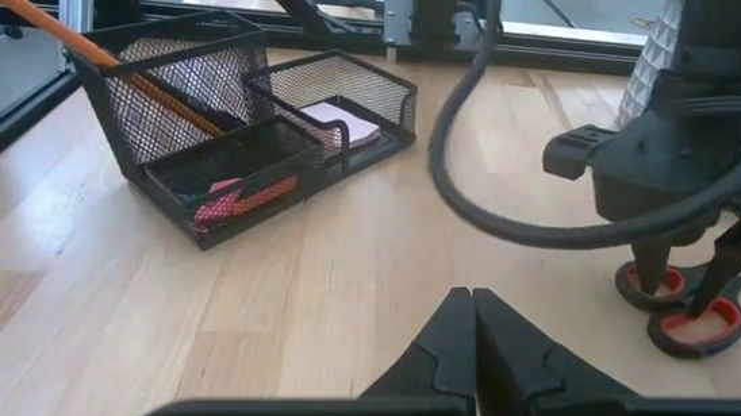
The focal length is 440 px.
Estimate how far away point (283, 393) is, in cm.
21.4
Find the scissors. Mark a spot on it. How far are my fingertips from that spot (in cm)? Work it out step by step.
Where the fingertips would meet: pixel (473, 316), depth ≈ 10.9 cm
Scissors: pixel (668, 305), depth ≈ 26.9 cm
Forward = object depth - fingertip depth = 26.9 - 10.9 = 16.0 cm
Right of the fingertips ≈ 13.6 cm
Down from the fingertips ≈ 2.1 cm
Straight-line distance = √(forward² + right² + down²) = √(16.0² + 13.6² + 2.1²) = 21.1 cm
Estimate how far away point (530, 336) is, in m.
0.08
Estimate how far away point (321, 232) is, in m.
0.30
